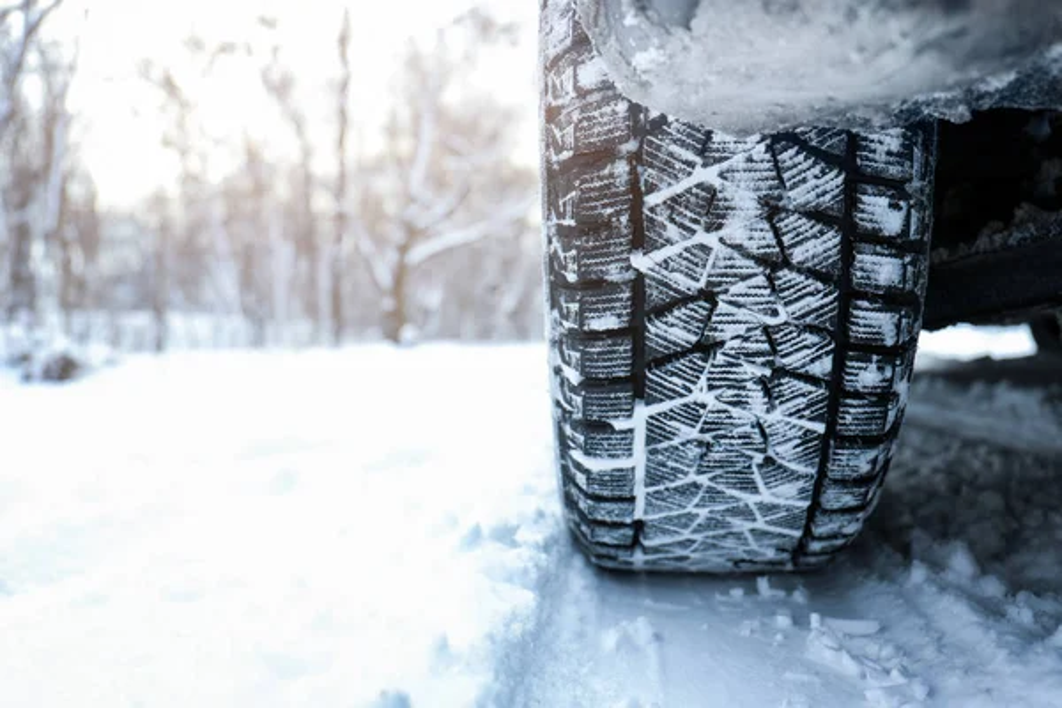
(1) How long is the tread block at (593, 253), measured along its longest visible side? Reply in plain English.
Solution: In the real world, the longest dimension of the tread block at (593, 253) is about 4.4cm.
